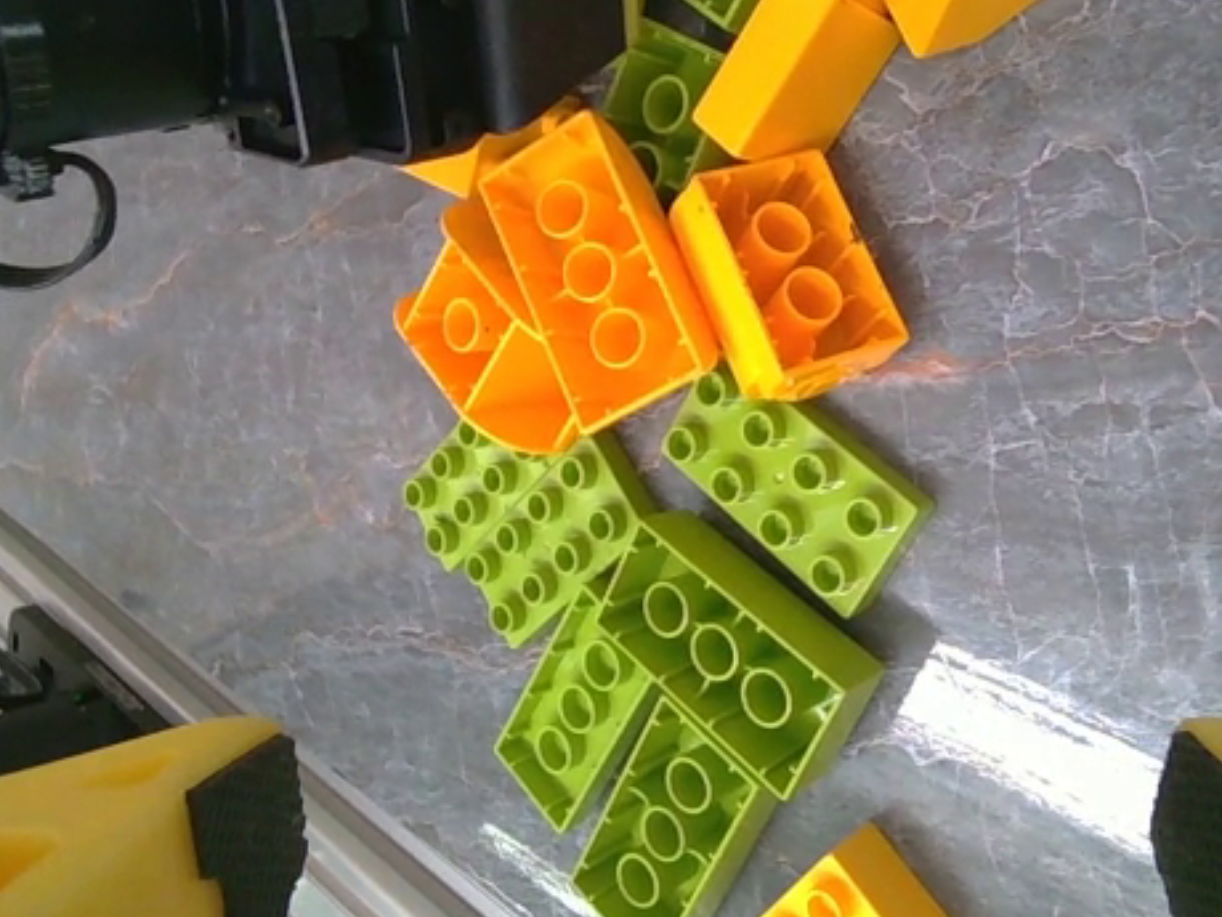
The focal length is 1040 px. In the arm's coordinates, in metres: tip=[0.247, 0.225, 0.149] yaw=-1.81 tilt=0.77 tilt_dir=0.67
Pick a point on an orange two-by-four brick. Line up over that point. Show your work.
Orange two-by-four brick: at (585, 235)
Where the gripper would land: (1148, 551)
Offset right in the image ≈ -0.107 m
Offset up in the image ≈ 0.064 m
Image right, in the arm's axes = (cos(yaw), sin(yaw)) = (cos(-1.81), sin(-1.81)) = (-0.237, -0.972)
Image up, in the arm's axes = (-sin(yaw), cos(yaw)) = (0.972, -0.237)
Move = offset right · image right + offset up · image up = -0.107 · (-0.237, -0.972) + 0.064 · (0.972, -0.237) = (0.088, 0.089) m
New position = tip + move = (0.247, 0.225) + (0.088, 0.089) = (0.335, 0.314) m
Length of the move = √(0.088² + 0.089²) = 0.125 m
Lined up before the move (within 0.02 m)? 0.125 ≥ 0.02, so no
